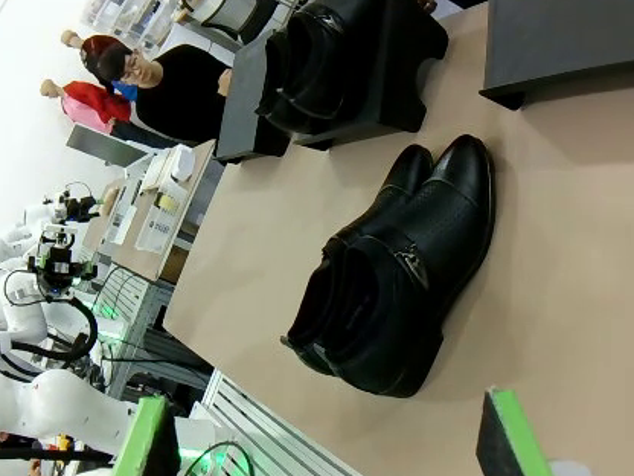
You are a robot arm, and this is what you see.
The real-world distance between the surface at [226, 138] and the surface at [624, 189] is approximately 0.866 m.
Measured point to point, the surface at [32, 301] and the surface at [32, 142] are 4.447 m apart.
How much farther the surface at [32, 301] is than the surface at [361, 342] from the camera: 0.700 m.
